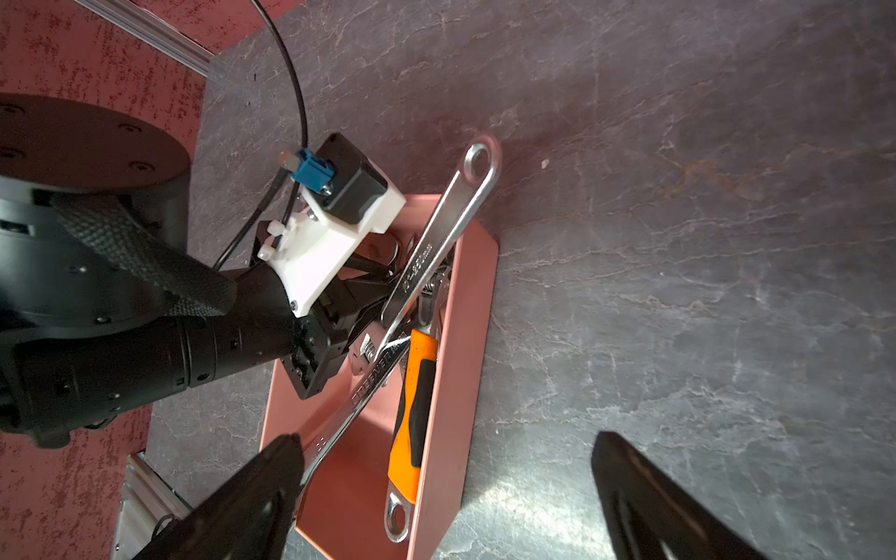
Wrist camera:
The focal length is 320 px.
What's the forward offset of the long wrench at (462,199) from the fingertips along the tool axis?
11.3 centimetres

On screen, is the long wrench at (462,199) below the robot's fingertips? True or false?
false

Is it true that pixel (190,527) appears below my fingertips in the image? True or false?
true

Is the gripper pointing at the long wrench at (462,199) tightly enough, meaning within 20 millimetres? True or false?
false

